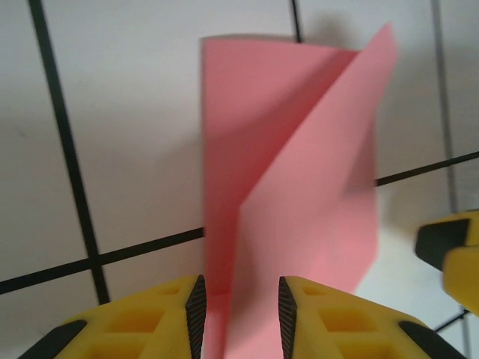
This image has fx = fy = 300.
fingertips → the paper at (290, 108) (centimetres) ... 8.1
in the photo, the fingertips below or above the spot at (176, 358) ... above
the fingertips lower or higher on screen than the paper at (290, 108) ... lower
